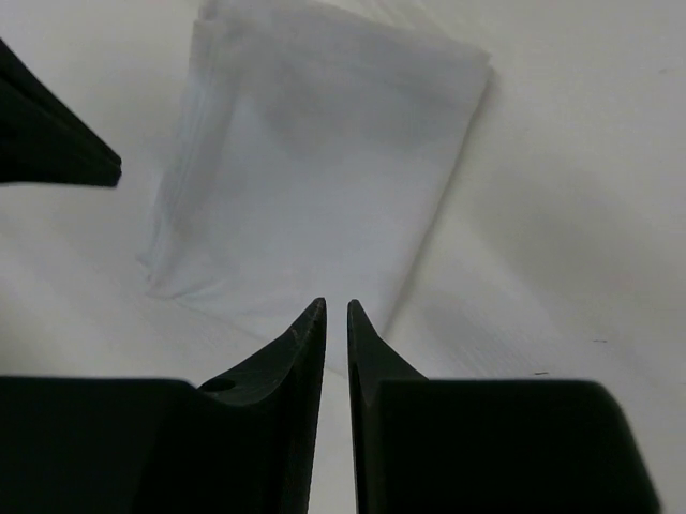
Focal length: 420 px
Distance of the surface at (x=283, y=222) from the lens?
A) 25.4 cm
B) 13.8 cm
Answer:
A
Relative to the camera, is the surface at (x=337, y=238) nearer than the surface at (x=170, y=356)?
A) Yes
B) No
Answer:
A
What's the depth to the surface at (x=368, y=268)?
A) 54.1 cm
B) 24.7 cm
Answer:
B
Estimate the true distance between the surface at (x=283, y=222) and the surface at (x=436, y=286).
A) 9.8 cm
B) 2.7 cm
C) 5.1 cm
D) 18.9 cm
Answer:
A
